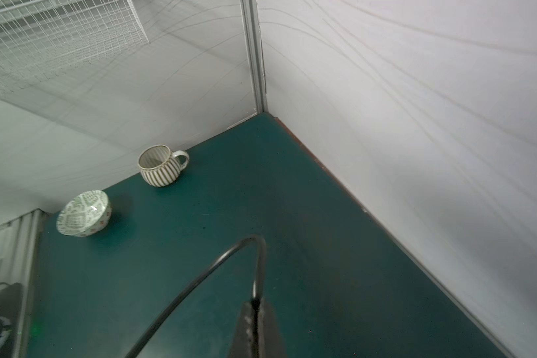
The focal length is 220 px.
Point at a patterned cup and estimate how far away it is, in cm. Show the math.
Position in the image: (160, 166)
Opposite edges: (145, 150), (178, 176)
Span in pixels = √((178 - 145)² + (176 - 150)²) = 42 px
True span ≈ 11.5 cm
Depth = focal length × true span / span in pixels = 220 × 11.5 / 42 = 60.2 cm
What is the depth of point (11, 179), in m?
0.574
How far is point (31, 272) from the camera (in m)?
0.528
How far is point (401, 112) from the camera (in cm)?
35.3
